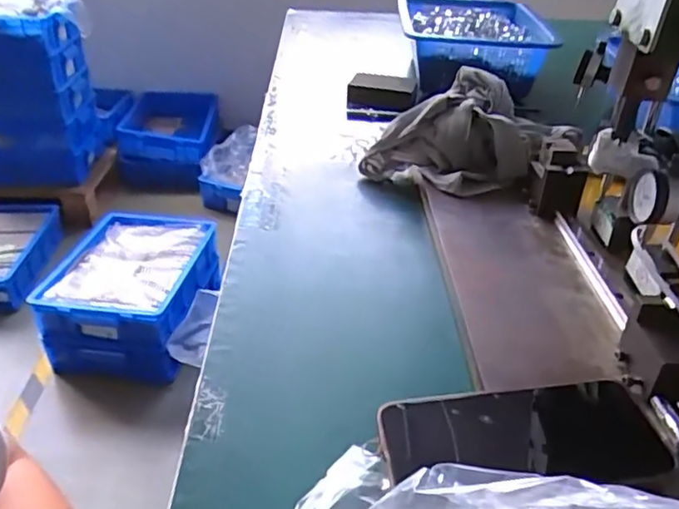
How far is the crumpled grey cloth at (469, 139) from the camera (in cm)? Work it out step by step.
Opposite edges: (358, 170), (581, 135)
Actual size ~ 25.3 cm
Apparent size = sqrt((581 - 358)**2 + (170 - 135)**2) = 226 px
Focal length ~ 610 px
Distance = focal length * actual size / apparent size = 610 * 25.3 / 226 = 68.3 cm
